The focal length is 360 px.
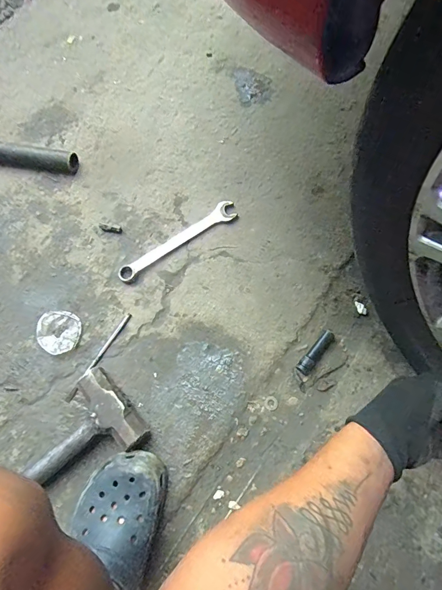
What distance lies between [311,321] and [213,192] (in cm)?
28.1

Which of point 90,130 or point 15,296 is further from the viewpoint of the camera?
point 90,130

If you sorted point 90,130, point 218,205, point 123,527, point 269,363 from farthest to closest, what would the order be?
point 90,130 → point 218,205 → point 269,363 → point 123,527

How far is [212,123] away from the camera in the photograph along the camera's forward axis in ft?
2.186

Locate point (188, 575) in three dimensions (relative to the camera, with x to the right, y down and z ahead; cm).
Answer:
(-2.0, 17.1, 21.8)

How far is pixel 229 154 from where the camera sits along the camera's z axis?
648 millimetres

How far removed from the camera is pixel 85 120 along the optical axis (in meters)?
0.691

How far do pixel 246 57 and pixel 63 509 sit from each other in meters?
0.842

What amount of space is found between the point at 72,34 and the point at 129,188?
387 millimetres

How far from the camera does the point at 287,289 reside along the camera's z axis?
0.578m

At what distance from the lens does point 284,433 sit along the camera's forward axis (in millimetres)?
530

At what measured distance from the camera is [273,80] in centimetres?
68.2

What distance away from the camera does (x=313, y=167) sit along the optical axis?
2.084ft

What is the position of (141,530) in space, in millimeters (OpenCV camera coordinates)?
(-101, 299, 454)

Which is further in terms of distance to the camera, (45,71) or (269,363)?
(45,71)

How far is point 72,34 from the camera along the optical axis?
74.3cm

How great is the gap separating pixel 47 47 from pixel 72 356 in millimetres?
650

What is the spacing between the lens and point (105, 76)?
70.9cm

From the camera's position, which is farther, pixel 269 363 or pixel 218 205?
pixel 218 205

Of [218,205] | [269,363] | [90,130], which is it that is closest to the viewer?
[269,363]

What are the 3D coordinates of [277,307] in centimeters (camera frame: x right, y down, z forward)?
(9.1, 2.0, 57.1)

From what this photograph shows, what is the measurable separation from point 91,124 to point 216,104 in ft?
0.802

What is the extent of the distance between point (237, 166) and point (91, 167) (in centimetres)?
27.4
